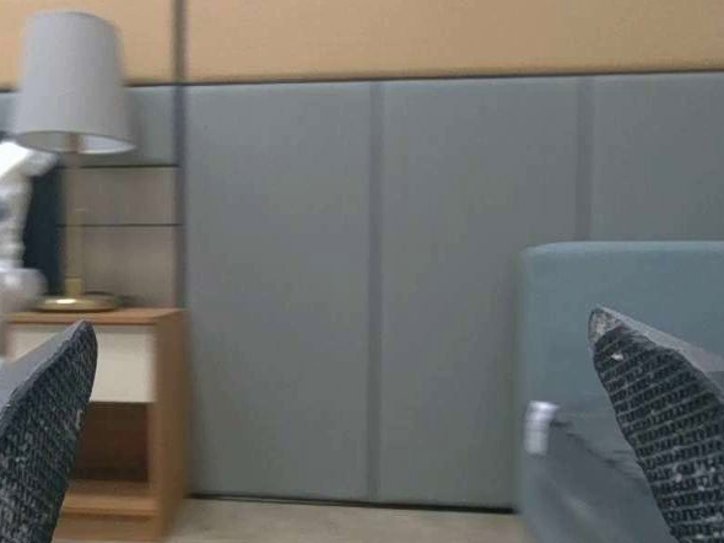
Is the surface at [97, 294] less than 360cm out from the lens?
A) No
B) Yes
B)
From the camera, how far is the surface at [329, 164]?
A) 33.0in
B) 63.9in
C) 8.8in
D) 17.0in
B)
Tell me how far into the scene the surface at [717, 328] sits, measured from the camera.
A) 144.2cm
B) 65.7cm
A)
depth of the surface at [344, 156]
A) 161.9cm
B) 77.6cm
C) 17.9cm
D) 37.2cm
A)
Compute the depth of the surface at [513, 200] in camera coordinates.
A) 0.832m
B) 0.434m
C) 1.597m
C)
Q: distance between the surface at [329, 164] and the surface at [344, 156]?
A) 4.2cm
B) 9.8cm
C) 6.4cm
A)
